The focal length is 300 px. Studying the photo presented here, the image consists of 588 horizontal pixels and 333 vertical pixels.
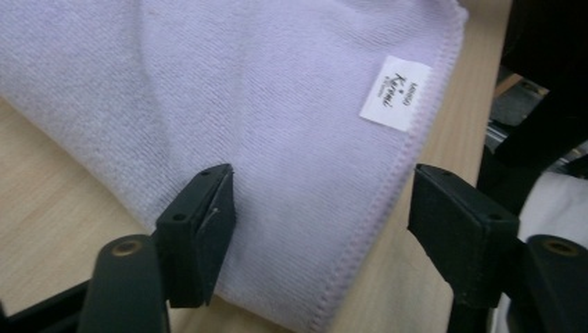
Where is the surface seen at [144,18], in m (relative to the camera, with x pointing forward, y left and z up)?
(0.147, 0.074, 0.073)

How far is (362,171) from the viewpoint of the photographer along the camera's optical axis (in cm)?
12.6

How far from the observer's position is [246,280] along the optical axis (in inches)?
3.73

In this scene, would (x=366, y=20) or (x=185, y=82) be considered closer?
(x=185, y=82)

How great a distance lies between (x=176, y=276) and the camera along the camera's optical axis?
6.9 centimetres

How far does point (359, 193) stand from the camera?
0.118 meters

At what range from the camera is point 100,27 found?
12.4 cm

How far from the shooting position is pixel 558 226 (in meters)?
0.201

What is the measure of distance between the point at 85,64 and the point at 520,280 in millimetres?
162

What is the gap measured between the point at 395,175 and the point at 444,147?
61 millimetres

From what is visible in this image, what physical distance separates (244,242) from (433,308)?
8.6cm

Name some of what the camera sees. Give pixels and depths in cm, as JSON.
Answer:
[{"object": "towel", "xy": [278, 104], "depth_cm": 14.3}, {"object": "small label", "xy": [394, 93], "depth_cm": 16.1}]

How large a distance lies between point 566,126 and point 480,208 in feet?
1.219

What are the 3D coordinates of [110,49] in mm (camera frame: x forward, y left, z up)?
(126, 78, 50)

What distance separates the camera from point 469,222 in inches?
2.74

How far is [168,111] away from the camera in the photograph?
11.8 centimetres

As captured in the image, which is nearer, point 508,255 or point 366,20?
point 508,255
